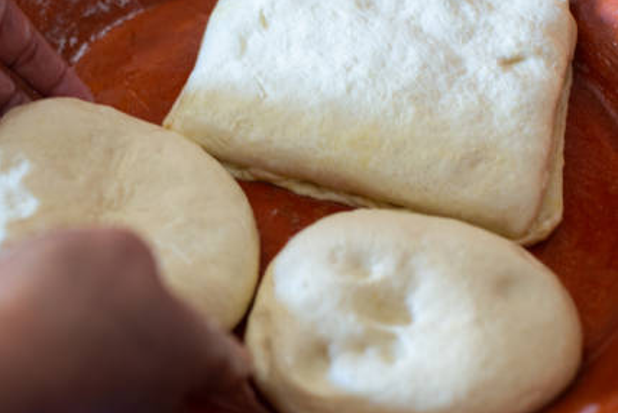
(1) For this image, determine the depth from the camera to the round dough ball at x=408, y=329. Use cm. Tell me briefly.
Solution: The depth is 51.7 cm.
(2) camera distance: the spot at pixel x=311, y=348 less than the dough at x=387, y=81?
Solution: Yes.
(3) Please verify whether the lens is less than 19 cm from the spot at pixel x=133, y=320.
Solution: No.
